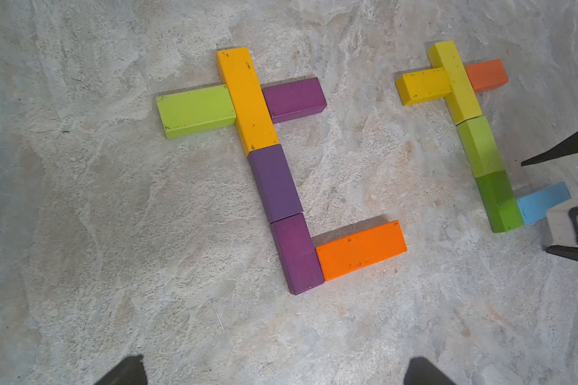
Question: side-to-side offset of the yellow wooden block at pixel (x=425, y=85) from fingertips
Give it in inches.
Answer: right 6.2 inches

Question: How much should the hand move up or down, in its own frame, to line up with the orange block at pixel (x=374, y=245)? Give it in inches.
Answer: down 2.3 inches

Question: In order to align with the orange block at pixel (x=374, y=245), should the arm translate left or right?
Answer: right

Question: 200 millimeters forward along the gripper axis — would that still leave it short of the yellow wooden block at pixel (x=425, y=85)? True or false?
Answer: true

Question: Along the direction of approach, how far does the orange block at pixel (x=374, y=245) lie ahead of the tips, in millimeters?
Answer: approx. 150 millimeters

